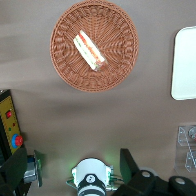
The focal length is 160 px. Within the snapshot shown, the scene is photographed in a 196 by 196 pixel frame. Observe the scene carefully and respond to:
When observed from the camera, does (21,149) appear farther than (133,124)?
No

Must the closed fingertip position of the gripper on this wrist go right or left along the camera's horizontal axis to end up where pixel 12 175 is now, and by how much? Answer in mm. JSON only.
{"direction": "left", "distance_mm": 41}

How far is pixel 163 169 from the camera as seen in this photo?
0.790 meters

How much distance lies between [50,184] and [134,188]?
0.862m

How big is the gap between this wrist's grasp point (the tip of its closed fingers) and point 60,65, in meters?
0.443

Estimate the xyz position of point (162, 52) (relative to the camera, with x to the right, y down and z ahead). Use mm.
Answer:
(232, -165, 597)

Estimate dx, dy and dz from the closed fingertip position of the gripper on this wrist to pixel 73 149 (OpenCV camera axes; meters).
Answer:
(-0.092, 0.186, 0.567)

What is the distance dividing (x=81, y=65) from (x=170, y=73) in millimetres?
341

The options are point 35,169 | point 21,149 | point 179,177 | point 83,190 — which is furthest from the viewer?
point 35,169

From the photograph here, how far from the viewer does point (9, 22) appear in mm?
534

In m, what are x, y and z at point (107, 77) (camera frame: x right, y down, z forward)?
(0.033, -0.077, 0.596)

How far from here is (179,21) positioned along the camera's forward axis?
1.849 ft

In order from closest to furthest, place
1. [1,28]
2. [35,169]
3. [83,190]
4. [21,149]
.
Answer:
[21,149] → [1,28] → [83,190] → [35,169]

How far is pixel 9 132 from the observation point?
590mm

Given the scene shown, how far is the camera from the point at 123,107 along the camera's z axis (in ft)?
2.187

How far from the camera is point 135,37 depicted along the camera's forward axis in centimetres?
51.7

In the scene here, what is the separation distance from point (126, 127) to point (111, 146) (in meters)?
0.120

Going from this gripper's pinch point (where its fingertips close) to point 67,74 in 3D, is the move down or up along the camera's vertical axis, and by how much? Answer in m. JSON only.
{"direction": "up", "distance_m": 0.140}

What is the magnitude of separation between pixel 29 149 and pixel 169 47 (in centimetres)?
72.8

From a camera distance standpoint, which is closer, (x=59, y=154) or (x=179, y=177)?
(x=179, y=177)

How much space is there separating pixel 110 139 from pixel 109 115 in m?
0.123

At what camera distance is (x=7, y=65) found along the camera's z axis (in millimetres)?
585

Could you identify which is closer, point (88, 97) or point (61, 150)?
point (88, 97)

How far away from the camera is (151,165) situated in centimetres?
77.8

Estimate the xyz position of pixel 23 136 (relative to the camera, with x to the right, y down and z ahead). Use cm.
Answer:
(-34.1, 17.4, 69.3)

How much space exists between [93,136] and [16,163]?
1.968 feet

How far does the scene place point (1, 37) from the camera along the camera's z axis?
1.802ft
